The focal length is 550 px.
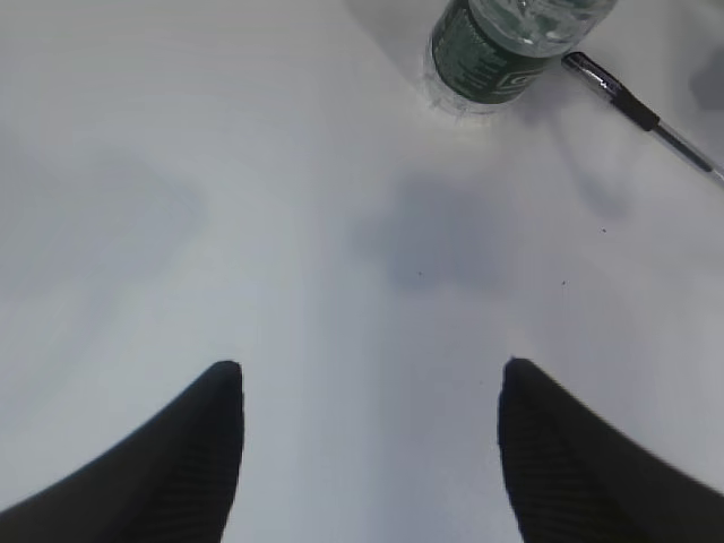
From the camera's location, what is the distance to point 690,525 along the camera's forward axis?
0.210 ft

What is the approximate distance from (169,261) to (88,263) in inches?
1.53

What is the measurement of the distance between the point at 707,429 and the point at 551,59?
9.17 inches

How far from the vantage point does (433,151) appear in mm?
319

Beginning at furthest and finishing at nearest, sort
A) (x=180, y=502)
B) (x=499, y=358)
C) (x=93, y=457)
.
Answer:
(x=499, y=358) > (x=93, y=457) > (x=180, y=502)

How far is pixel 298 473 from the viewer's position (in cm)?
28.8

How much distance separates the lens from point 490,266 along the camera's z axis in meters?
0.32

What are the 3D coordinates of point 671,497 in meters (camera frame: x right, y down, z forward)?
(0.039, 0.031, 0.071)

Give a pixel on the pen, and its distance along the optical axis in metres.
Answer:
[638,106], 0.333 metres

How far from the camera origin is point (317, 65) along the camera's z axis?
1.031ft

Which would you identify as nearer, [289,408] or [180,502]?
[180,502]

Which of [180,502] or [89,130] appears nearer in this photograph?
[180,502]

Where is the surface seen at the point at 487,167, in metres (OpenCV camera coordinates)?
(0.072, -0.049, 0.322)

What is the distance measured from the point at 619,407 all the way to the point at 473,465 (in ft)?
0.30

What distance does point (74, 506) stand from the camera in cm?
6.8

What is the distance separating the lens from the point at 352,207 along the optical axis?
1.010ft

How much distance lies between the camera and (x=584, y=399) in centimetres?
31.5

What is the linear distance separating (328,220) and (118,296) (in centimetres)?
11.5
